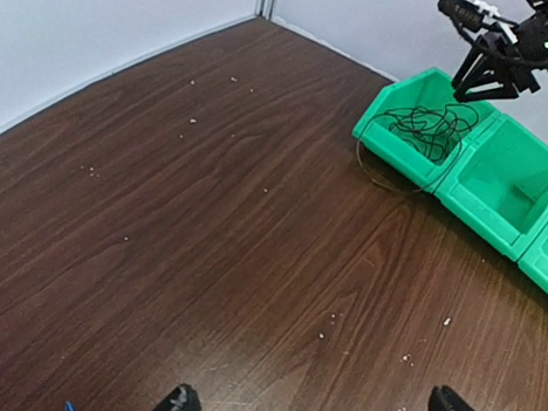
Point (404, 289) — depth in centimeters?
35.1cm

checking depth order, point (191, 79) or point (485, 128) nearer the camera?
point (485, 128)

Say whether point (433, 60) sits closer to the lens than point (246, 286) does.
no

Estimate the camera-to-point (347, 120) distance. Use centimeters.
51.5cm

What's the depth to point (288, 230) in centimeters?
37.8cm

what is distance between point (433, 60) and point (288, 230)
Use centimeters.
44.1cm

